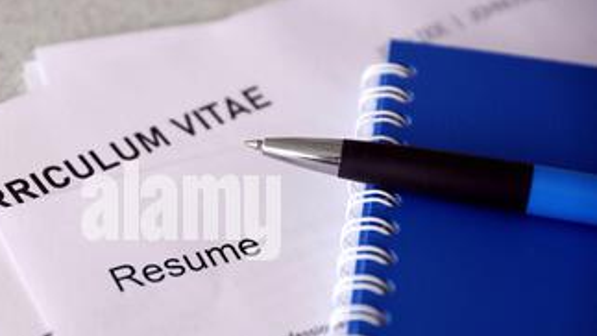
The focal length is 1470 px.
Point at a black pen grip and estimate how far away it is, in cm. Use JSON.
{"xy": [438, 174], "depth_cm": 31.0}
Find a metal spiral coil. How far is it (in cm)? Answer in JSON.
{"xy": [361, 285], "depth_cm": 30.2}
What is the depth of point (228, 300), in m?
0.308
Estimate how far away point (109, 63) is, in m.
0.344
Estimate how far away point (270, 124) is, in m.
0.336
